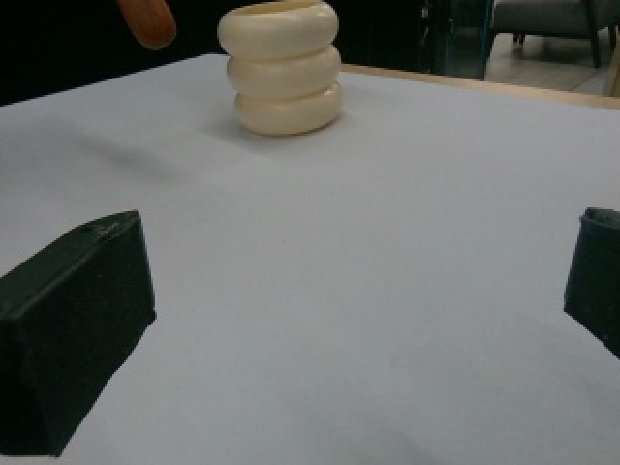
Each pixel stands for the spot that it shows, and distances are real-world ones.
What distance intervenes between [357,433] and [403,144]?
0.246 meters

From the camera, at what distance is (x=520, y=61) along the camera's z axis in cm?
304.0

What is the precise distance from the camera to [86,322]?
71 mm

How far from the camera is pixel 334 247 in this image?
0.763 ft

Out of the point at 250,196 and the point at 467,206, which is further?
the point at 250,196

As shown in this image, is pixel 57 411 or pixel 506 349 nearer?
pixel 57 411

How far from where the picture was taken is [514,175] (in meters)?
0.275

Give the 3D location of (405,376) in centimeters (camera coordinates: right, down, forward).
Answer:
(3.7, 5.5, 15.8)

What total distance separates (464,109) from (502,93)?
60 mm

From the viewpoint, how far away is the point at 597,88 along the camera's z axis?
2.405 meters

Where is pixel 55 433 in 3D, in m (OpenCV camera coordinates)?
(-0.038, 0.030, 0.064)

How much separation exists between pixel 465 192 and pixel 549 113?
0.165 m

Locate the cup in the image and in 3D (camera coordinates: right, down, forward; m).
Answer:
[281,64], at (-0.022, -0.136, 0.343)

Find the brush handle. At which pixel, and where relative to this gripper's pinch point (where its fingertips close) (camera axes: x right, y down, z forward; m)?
(148, 20), offset (-0.123, -0.150, 0.176)

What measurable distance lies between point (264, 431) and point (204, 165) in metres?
0.243

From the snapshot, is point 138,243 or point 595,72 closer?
point 138,243

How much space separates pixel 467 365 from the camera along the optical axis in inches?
6.25

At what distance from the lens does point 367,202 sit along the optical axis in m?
0.269

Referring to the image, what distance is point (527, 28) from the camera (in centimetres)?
284.2
